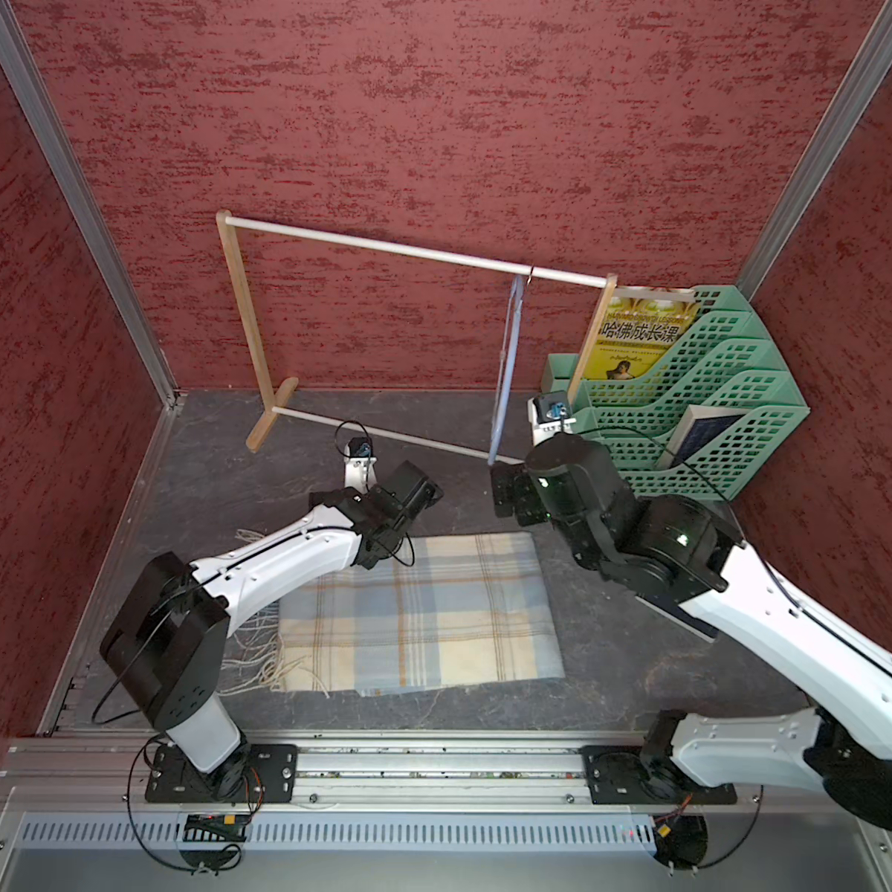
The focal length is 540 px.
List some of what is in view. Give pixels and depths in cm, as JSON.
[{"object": "yellow book in organizer", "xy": [621, 351], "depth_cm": 111.3}]
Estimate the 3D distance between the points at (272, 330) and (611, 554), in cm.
88.5
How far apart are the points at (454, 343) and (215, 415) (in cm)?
54.7
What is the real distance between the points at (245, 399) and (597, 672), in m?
0.890
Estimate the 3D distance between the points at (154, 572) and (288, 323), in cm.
75.4
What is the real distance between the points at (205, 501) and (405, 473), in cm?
53.9
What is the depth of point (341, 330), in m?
1.136
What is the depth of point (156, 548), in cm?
97.6
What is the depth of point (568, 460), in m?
0.461
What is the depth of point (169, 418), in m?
1.235
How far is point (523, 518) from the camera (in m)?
0.600
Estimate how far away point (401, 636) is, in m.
0.865
